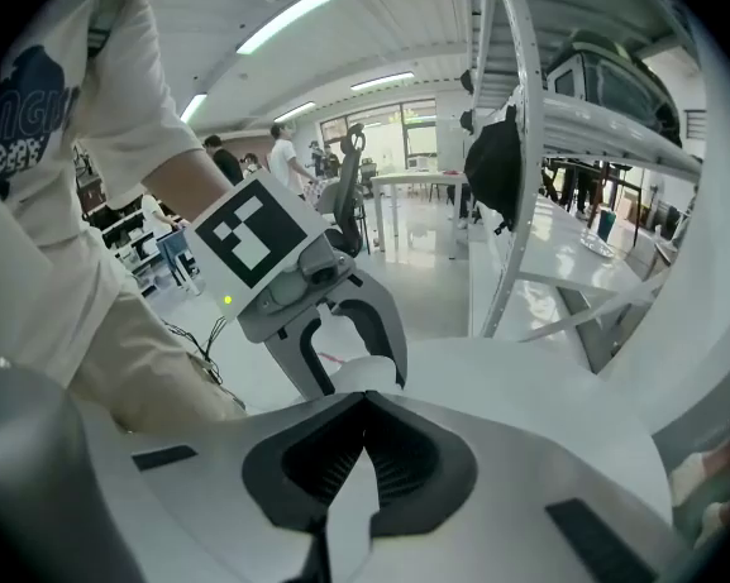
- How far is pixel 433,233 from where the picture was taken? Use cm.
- 229.9 cm
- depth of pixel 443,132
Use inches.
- 129.1 in
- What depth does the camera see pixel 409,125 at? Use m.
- 3.538 m
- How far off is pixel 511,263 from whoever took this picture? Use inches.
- 15.1 in
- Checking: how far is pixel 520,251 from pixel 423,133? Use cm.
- 481.3 cm
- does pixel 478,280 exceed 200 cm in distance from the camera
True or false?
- false
